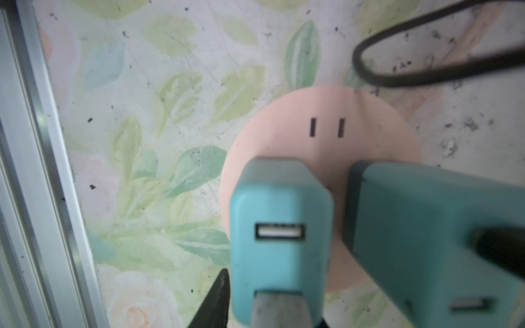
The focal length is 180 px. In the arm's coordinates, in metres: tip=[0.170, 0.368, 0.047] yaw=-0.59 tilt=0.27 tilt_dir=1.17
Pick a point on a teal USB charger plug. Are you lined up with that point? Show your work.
Teal USB charger plug: at (287, 269)
Spot straight below the gripper: (258, 240)
Error right in the picture ~ 0.011 m
Error up in the picture ~ 0.032 m, ignoring height (the point only appears below the landing spot because of the viewpoint)
Picture right, in the arm's axes = (cos(yaw), sin(yaw)) = (cos(-0.59), sin(-0.59)) = (0.831, -0.556)
Picture up, in the arm's axes = (-sin(yaw), cos(yaw)) = (0.556, 0.831)
Move = error right * picture right + error up * picture up = 0.011 * (0.831, -0.556) + 0.032 * (0.556, 0.831) = (0.027, 0.020) m
New position = tip + move = (0.170, 0.368) + (0.027, 0.020) = (0.197, 0.388) m
Distance to move = sqrt(0.027**2 + 0.020**2) = 0.034 m
Lined up (within 0.02 m)? 0.034 >= 0.02, so no
